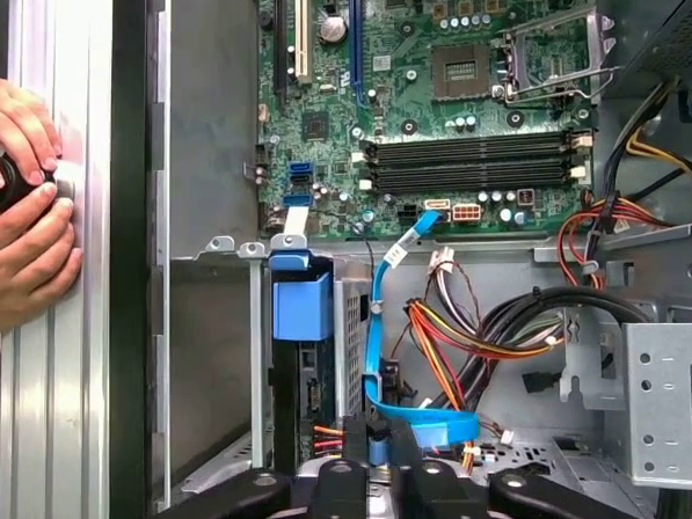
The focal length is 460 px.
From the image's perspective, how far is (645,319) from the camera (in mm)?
216

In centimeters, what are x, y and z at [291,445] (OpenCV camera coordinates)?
(-2.5, 8.5, 20.8)

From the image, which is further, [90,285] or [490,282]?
[90,285]

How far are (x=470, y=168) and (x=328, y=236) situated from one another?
11.5 centimetres

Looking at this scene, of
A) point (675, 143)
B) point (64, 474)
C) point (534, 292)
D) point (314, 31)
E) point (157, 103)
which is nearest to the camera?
point (157, 103)

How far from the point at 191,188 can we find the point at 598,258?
259mm

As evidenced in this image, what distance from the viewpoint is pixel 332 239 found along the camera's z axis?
351 millimetres

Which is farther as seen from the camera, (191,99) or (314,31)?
(314,31)

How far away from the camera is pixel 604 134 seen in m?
0.317

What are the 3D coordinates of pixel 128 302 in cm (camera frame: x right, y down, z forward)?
(-9.9, 2.0, 20.7)

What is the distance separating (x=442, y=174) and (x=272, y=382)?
193mm

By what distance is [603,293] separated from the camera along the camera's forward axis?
24.4 centimetres

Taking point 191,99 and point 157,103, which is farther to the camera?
point 191,99

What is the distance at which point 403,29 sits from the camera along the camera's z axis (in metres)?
0.343

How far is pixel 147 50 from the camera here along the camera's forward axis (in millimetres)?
211

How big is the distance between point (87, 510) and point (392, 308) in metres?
0.333

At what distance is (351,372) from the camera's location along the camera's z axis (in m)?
0.226

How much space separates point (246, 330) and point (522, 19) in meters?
0.303

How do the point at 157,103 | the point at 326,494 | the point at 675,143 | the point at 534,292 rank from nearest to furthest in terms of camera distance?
1. the point at 326,494
2. the point at 157,103
3. the point at 534,292
4. the point at 675,143

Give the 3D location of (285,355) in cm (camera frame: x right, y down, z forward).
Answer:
(-2.8, 4.4, 21.1)

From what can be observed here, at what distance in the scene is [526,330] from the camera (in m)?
0.312

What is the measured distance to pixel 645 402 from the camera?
0.169 meters

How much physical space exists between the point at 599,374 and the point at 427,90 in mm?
224
